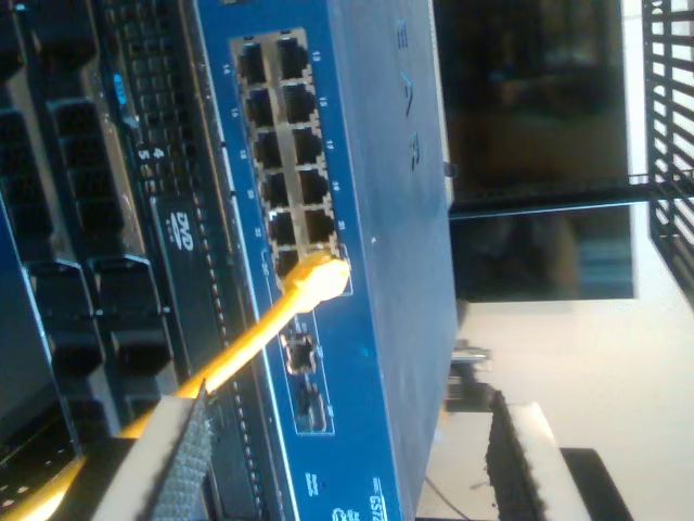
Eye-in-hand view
What distance is the surface at column 568, row 416 from the camera at, in inches? Tell me briefly. -> The depth is 141.5 inches.
The blue switch near column 380, row 217 is less than 6 inches from camera, true? Write 1 for yes and 0 for no. -> 0
Guess how far the surface at column 269, row 253 is from the lens. (in inches) Tell me briefly. -> Roughly 9.3 inches.
Which is the closer of the two, the surface at column 534, row 198 or the surface at column 665, row 363? Tell me briefly. -> I'd say the surface at column 534, row 198.
Could you work out the distance between the surface at column 15, row 399 and the blue switch near column 380, row 217, in inches? Tell me briefly. -> Close to 10.6 inches.
For this image, determine the depth of the surface at column 15, row 399. (in inches) Tell me briefly. -> The surface at column 15, row 399 sits about 15.4 inches away.
